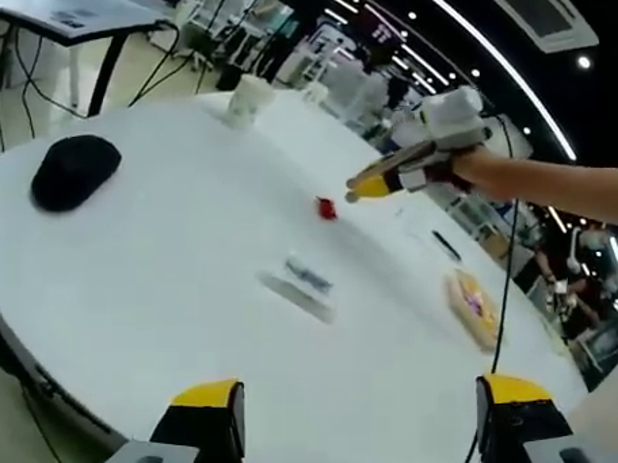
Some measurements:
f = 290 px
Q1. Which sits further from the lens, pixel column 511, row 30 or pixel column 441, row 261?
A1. Pixel column 511, row 30.

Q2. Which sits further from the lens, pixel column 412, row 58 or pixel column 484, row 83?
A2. Pixel column 412, row 58.

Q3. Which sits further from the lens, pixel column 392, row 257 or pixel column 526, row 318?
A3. Pixel column 526, row 318.

